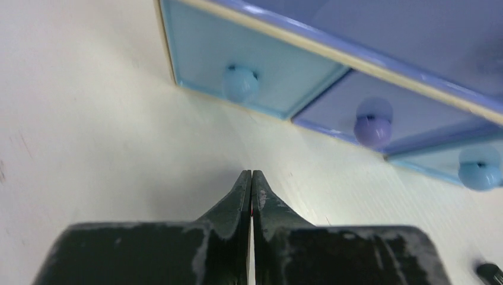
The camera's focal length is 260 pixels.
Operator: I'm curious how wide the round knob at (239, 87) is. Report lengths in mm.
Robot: 17 millimetres
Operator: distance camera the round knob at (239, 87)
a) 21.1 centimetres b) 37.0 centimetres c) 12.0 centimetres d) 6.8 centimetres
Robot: c
